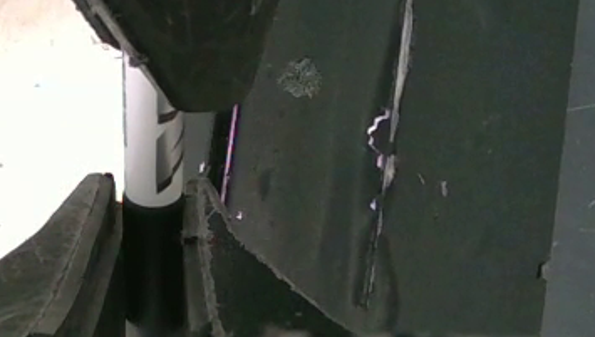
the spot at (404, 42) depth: 30 centimetres.
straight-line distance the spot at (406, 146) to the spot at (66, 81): 14 centimetres.
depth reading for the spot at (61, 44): 27 centimetres.
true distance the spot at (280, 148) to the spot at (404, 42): 7 centimetres.
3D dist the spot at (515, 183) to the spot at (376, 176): 6 centimetres.
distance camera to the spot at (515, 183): 31 centimetres.
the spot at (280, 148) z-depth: 29 centimetres.
